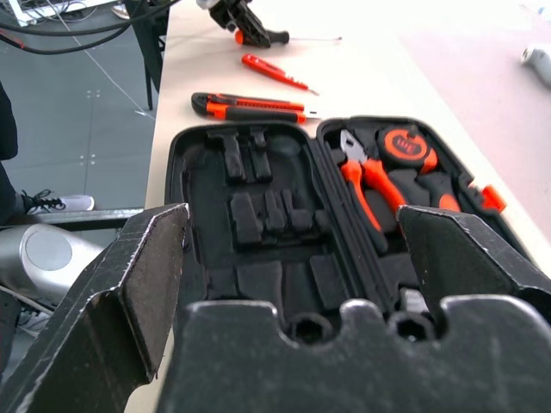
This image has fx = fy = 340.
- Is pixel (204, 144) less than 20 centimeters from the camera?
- no
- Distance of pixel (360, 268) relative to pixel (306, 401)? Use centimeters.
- I'd say 22.7 centimeters.
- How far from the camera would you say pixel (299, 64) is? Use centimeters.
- Looks like 49.7 centimeters.
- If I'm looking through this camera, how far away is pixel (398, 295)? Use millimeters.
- 253 millimeters or so.
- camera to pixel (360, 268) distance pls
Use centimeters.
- 25.7 centimeters or so.
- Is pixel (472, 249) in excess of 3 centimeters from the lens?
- yes
